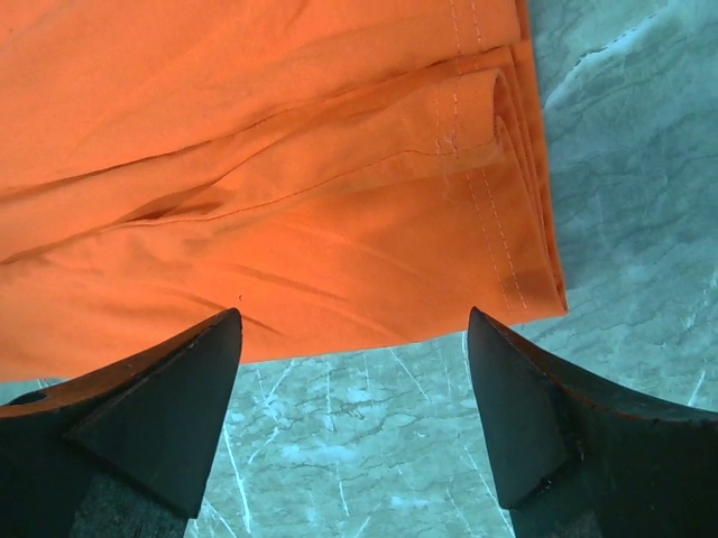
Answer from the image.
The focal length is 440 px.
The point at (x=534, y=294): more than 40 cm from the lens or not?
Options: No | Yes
No
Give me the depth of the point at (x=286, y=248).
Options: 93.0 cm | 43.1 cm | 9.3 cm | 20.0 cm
20.0 cm
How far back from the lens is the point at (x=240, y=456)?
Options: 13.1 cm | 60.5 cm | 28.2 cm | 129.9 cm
28.2 cm
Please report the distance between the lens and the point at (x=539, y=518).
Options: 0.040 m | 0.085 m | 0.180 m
0.085 m
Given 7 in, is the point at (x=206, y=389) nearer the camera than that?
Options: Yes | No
Yes
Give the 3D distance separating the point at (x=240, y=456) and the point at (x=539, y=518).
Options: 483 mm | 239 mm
239 mm
